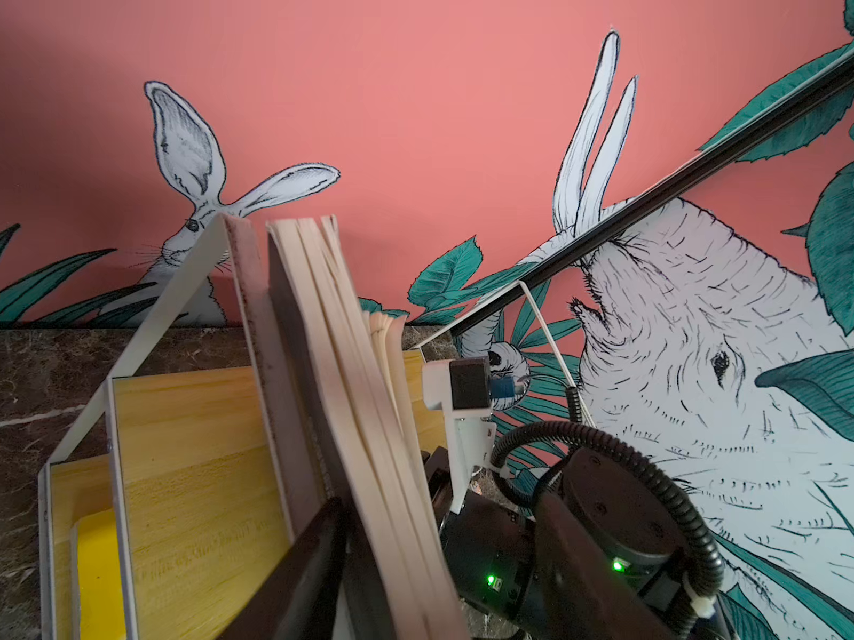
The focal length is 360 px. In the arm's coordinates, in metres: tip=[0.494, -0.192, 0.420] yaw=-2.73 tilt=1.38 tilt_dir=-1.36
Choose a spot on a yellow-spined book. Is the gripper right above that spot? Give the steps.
Yellow-spined book: at (98, 609)
Going straight down, the gripper lands at: (180, 616)
Error right in the image ≈ -0.015 m
Error up in the image ≈ 0.018 m
Image right, in the arm's axes = (cos(yaw), sin(yaw)) = (cos(-2.73), sin(-2.73)) = (-0.916, -0.400)
Image up, in the arm's axes = (-sin(yaw), cos(yaw)) = (0.400, -0.916)
Move = error right × image right + error up × image up = -0.015 × (-0.916, -0.400) + 0.018 × (0.400, -0.916) = (0.021, -0.010) m
Target = tip + move = (0.494, -0.192) + (0.021, -0.010) = (0.515, -0.202) m
Distance to move = √(0.021² + (-0.010)²) = 0.023 m
Lined up (within 0.02 m)? 0.023 ≥ 0.02, so no
